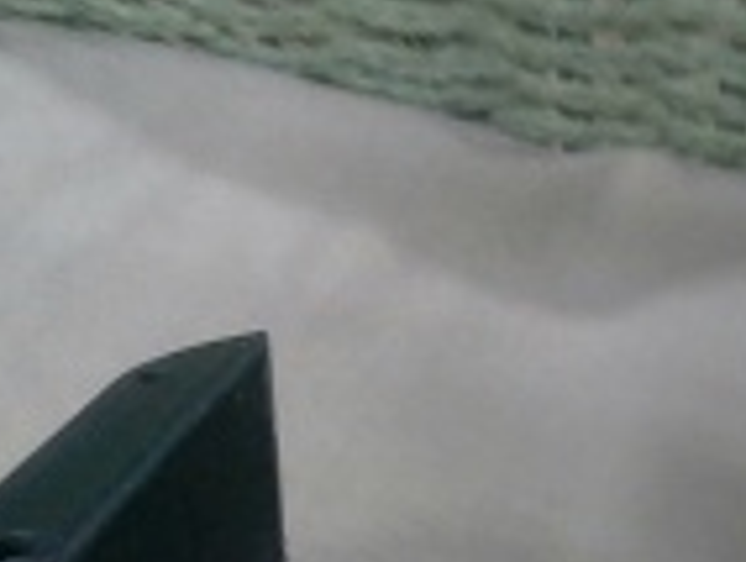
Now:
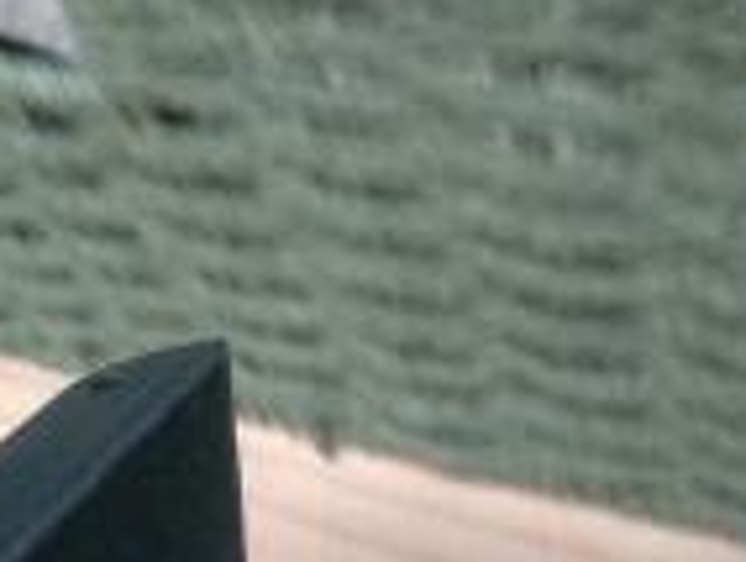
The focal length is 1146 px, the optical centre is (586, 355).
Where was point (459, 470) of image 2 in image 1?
out of view
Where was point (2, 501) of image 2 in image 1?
on the gripper
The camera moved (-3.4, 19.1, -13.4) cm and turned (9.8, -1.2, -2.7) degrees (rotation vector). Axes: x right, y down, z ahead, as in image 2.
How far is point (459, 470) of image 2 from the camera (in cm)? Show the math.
In image 1: out of view, so can't triangulate
Depth by eye ≈ 19.1 cm
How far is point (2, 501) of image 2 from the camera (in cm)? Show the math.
In image 1: it moves with the camera, so can't triangulate
Depth by eye ≈ 7.0 cm
